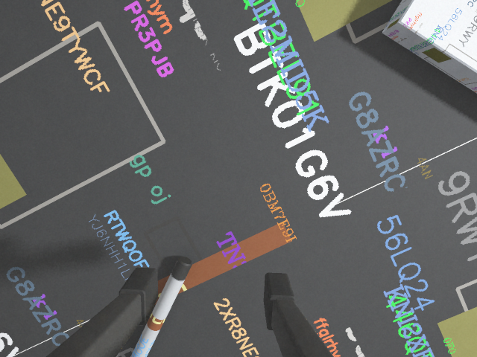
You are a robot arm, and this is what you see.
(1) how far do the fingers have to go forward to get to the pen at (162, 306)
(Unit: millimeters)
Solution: 64 millimeters
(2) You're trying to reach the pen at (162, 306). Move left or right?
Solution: left
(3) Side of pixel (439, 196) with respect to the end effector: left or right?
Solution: right
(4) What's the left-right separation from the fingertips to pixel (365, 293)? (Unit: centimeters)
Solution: right by 10.1 centimeters
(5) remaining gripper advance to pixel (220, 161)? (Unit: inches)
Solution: 3.0 inches
